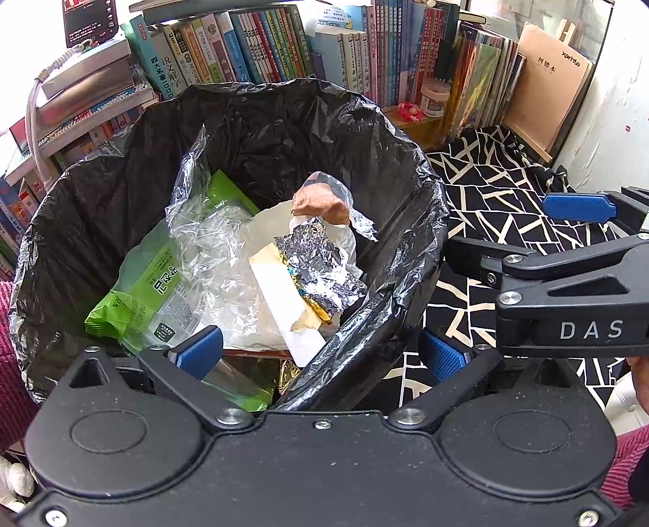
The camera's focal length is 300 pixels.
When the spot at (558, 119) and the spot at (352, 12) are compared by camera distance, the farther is the spot at (558, 119).
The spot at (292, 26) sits 0.323 m from the camera.
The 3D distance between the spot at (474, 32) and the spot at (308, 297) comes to 0.551 m.
